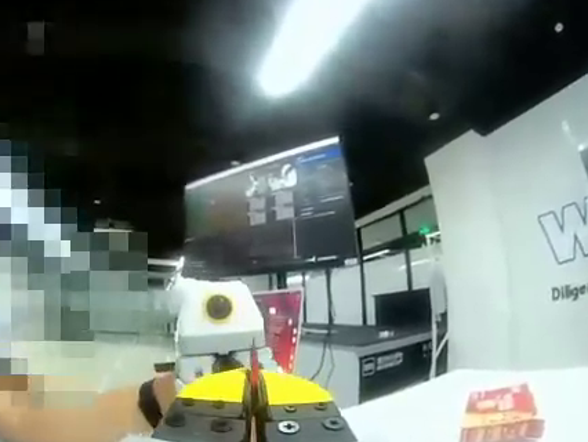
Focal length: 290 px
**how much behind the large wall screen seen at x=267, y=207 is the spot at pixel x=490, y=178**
Around 1.46 m.

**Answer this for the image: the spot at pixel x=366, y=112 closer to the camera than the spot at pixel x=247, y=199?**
No.

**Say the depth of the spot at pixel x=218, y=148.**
Around 2.85 m.

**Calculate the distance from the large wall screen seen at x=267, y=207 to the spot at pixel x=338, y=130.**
Around 2.10 m.

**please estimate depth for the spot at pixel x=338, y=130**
Around 2.71 m.

